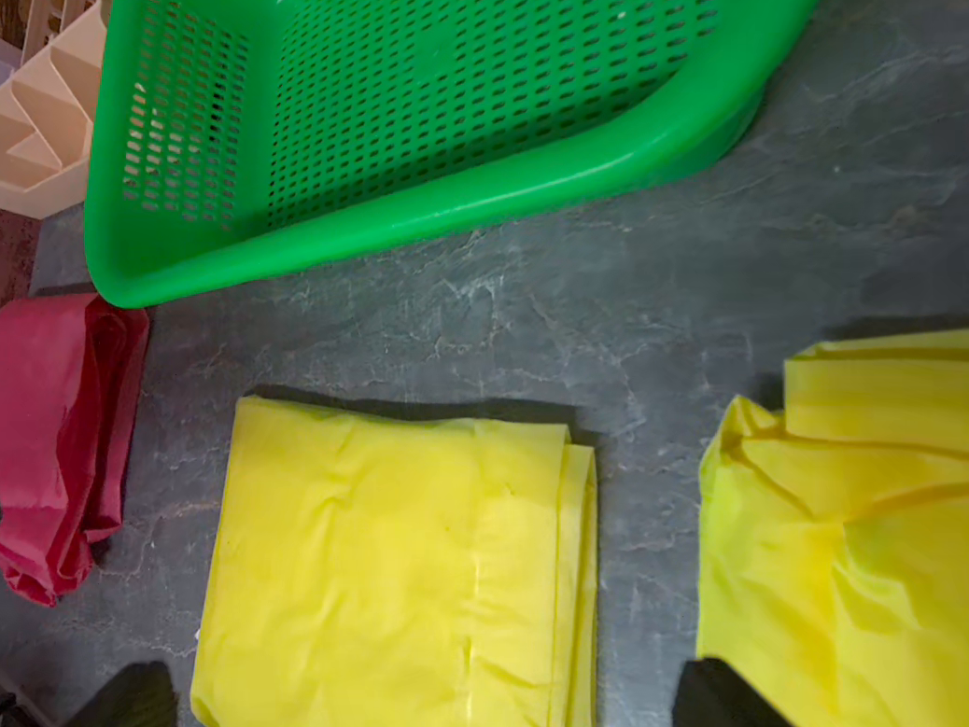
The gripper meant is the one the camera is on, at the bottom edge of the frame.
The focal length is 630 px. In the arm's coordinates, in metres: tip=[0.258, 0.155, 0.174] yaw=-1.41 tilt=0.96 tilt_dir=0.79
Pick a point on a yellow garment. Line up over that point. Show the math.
Yellow garment: pixel (397, 623)
Spot straight below the gripper: (711, 613)
Error right in the picture: about -0.140 m
Error up in the picture: about -0.016 m
Picture right, in the arm's axes = (cos(yaw), sin(yaw)) = (cos(-1.41), sin(-1.41)) = (0.160, -0.987)
Picture up, in the arm's axes = (-sin(yaw), cos(yaw)) = (0.987, 0.160)
Move = error right * picture right + error up * picture up = -0.140 * (0.160, -0.987) + (-0.016) * (0.987, 0.160) = (-0.038, 0.136) m
New position = tip + move = (0.258, 0.155) + (-0.038, 0.136) = (0.220, 0.291) m
Length of the move = sqrt((-0.038)^2 + 0.136^2) = 0.141 m
Lined up already (within 0.02 m)? 0.141 >= 0.02, so no
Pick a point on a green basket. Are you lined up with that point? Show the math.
Green basket: pixel (465, 9)
Spot straight below the gripper: (711, 613)
Error right in the picture: about -0.093 m
Error up in the picture: about 0.270 m
Picture right, in the arm's axes = (cos(yaw), sin(yaw)) = (cos(-1.41), sin(-1.41)) = (0.160, -0.987)
Picture up, in the arm's axes = (-sin(yaw), cos(yaw)) = (0.987, 0.160)
Move = error right * picture right + error up * picture up = -0.093 * (0.160, -0.987) + 0.270 * (0.987, 0.160) = (0.252, 0.135) m
New position = tip + move = (0.258, 0.155) + (0.252, 0.135) = (0.510, 0.290) m
Length of the move = sqrt(0.252^2 + 0.135^2) = 0.286 m
Lined up (within 0.02 m)? 0.286 >= 0.02, so no
